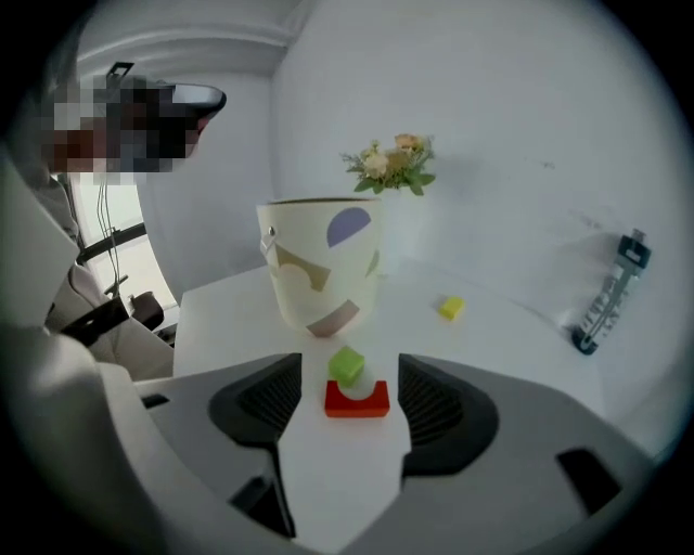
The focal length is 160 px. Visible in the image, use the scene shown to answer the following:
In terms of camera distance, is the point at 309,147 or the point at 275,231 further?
the point at 309,147

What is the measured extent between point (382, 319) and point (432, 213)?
32.1 cm

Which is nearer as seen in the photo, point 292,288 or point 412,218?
point 292,288

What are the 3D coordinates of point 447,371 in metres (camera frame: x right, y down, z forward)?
(0.046, 0.044, 0.062)

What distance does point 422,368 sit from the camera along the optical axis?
0.070 m

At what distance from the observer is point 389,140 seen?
0.395 metres

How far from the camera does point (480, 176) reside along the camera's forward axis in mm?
268

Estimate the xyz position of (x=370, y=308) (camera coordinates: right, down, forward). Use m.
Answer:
(0.037, 0.053, 0.259)

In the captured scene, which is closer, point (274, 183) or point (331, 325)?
point (331, 325)

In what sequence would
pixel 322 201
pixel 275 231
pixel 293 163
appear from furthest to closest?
1. pixel 293 163
2. pixel 322 201
3. pixel 275 231

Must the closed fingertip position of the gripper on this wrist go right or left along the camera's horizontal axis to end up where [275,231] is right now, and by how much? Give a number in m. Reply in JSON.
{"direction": "left", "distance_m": 0.068}

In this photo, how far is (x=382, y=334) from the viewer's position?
240 millimetres

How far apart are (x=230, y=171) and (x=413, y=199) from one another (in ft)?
4.320

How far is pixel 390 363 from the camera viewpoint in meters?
0.195

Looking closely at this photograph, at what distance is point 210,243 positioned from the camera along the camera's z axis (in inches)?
41.71

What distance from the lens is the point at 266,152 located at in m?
1.045

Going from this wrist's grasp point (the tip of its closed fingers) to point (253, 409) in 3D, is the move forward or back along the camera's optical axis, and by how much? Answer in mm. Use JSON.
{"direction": "back", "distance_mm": 56}

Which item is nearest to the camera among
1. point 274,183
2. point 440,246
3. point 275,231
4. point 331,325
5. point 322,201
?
point 275,231

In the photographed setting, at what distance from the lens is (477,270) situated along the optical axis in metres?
0.348

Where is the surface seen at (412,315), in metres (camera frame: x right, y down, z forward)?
(0.116, 0.072, 0.273)

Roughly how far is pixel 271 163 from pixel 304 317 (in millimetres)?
1433

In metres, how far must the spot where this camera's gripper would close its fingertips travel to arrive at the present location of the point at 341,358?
0.074

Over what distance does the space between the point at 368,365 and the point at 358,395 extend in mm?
41

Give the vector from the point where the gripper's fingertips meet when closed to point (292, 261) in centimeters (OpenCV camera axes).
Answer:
(-5.3, -6.8, 6.6)

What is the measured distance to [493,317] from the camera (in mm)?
257

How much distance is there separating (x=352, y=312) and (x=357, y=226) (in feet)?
0.393

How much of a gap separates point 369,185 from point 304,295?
25.3 centimetres
